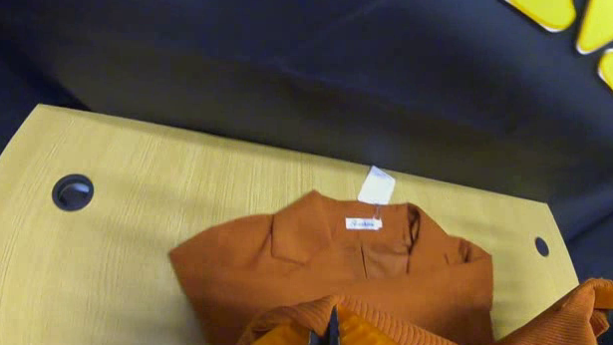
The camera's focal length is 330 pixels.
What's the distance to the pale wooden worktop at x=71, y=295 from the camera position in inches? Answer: 11.5
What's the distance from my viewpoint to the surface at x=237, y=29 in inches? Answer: 10.6
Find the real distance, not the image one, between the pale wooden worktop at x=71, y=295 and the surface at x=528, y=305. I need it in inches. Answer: 30.8
